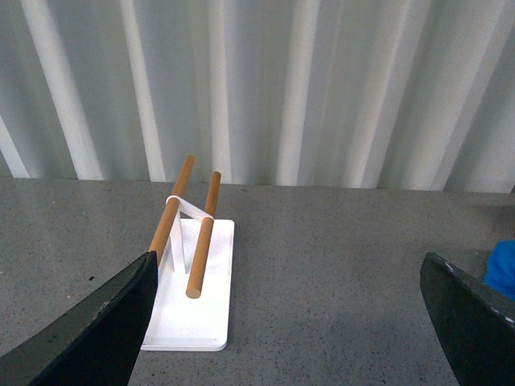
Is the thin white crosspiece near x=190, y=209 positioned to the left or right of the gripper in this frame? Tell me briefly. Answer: Left.
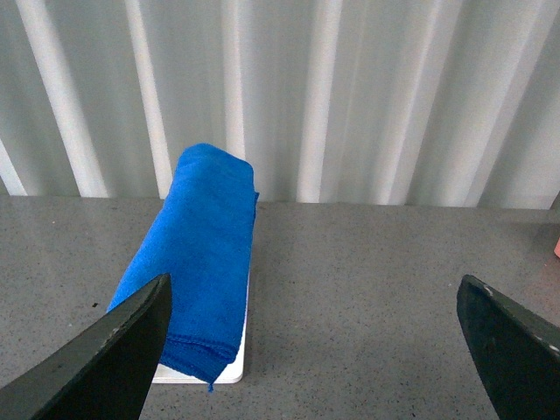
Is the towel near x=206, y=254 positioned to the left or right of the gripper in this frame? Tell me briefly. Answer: Left.
